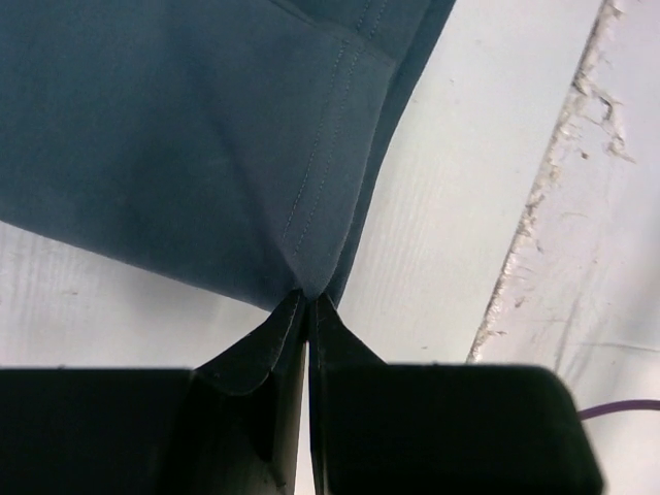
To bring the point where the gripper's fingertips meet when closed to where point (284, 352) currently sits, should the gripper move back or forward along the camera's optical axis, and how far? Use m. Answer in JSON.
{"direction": "back", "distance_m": 0.060}

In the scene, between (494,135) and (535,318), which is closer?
(494,135)

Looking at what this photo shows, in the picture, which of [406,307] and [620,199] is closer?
[406,307]

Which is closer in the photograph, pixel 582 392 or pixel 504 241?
pixel 504 241

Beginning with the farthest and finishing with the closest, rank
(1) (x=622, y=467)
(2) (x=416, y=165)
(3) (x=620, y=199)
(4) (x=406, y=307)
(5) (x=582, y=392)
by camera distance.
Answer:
(1) (x=622, y=467)
(5) (x=582, y=392)
(3) (x=620, y=199)
(4) (x=406, y=307)
(2) (x=416, y=165)

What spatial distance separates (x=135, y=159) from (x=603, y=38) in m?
0.28

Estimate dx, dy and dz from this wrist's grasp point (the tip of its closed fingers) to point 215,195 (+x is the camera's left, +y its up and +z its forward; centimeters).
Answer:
(4.3, 4.3, 2.9)

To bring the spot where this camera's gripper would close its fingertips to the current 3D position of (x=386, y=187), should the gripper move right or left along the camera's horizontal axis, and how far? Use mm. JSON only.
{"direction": "right", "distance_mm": 38}

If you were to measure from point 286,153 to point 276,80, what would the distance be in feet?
0.10

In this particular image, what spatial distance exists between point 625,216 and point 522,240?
10.7 cm

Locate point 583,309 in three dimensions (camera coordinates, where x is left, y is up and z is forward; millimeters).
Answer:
(-207, -45, 321)

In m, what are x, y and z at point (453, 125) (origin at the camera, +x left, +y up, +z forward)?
(-0.071, 0.071, 0.222)

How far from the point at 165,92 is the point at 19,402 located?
15.9 centimetres

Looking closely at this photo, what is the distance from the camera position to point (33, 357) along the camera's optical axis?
0.569 ft

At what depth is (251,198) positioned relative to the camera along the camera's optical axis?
17.9 cm

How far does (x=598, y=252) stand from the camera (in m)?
0.31

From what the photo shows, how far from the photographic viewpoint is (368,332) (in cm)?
24.1

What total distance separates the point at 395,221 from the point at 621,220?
0.670 ft

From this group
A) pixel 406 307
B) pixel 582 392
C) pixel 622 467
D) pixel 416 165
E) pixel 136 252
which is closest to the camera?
pixel 136 252

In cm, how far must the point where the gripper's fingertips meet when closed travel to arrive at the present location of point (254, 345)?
5.9

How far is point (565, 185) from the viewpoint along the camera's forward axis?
270 mm

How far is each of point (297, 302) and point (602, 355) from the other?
13.69 inches

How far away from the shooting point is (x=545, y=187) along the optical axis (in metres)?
0.26

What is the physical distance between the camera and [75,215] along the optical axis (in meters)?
0.16

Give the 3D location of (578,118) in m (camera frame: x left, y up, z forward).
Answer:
(-0.163, 0.088, 0.256)

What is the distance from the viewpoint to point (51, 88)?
0.15 meters

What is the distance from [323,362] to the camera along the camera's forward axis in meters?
0.08
